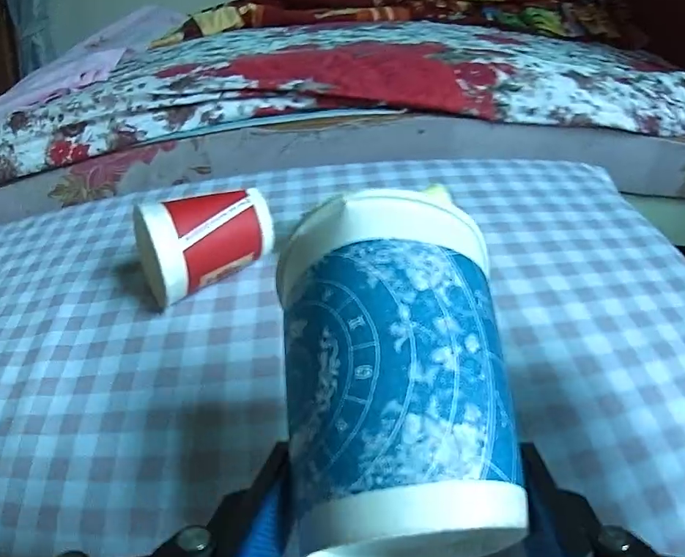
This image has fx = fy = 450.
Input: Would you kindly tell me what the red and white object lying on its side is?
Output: It is a paper cup.
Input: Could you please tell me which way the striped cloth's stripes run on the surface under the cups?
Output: The cloth under the cups isn't striped; it has a checked pattern.
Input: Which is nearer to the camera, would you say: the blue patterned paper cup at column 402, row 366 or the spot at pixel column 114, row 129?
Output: the blue patterned paper cup at column 402, row 366
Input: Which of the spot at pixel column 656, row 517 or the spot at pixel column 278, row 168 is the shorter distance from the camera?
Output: the spot at pixel column 656, row 517
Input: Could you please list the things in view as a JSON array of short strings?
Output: ["blue patterned paper cup", "red and white paper cup", "checked cloth", "floral bedding", "mattress", "gripper fingers"]
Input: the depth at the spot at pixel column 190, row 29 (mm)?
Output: 1078mm
